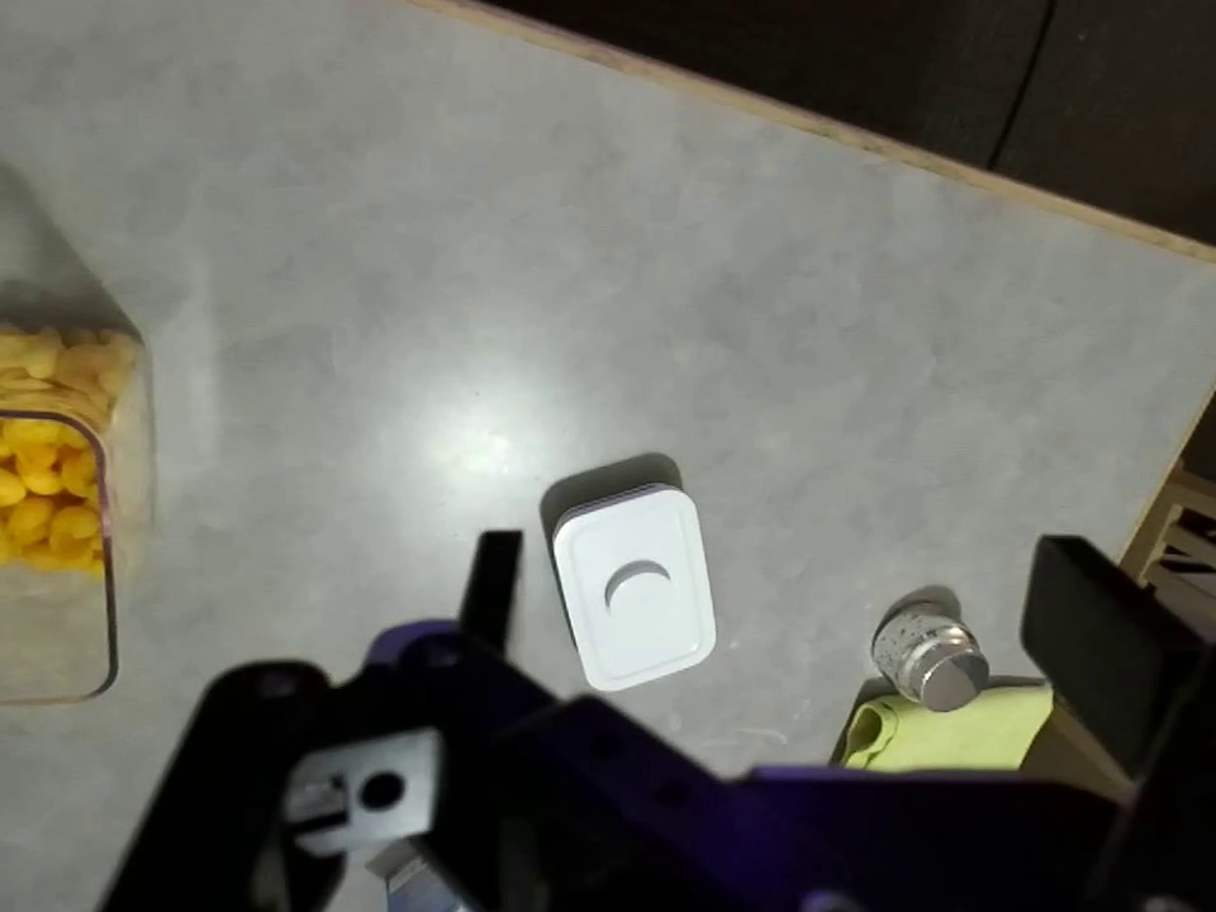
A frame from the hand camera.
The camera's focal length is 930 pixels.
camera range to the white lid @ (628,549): 66.2 centimeters
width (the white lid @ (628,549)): 10.6 centimeters
